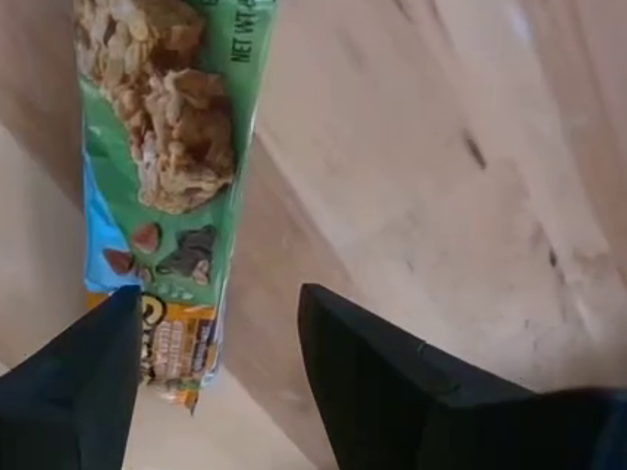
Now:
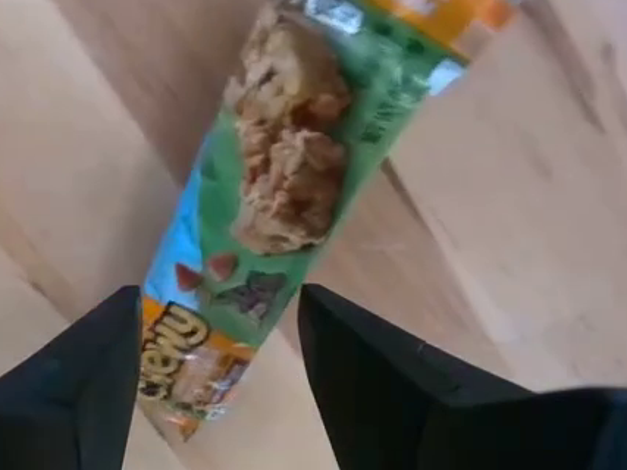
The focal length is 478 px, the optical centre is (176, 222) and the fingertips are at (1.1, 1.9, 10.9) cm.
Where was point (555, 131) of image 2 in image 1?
[361, 10]
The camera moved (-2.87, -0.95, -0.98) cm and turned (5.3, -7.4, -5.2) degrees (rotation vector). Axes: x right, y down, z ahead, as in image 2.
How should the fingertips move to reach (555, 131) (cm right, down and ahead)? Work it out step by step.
In image 1: (361, 10)
Lens distortion: small
With the camera's turn undone = (361, 10) rotated by (-5.3, 7.4, 5.2) degrees = (445, 70)
Parallax in x = 445 − 555 = -110 px
Pixels from centre = 445 − 176 = 269 px
Depth = (focal length × move right − pixels from centre × move ahead) ÷ parallax = (478 × (-2.87) − 269 × (-0.98)) ÷ (-110) = (-1371.86 − (-263.62)) ÷ (-110) = -1108.24 ÷ (-110) = 10.1 cm
Right of the camera = (x − centre x) × depth ÷ focal length = (555 − 176) × 10.1 ÷ 478 = 8.0 cm
Down from the camera = (y − centre y) × depth ÷ focal length = (131 − 222) × 10.1 ÷ 478 = -1.9 cm
From the fingertips = (right, down, depth) − fingertips = (8.0, -1.9, 10.1) − (1.1, 1.9, 10.9) = (6.9, -3.8, -0.8) cm
Between the fingers? no
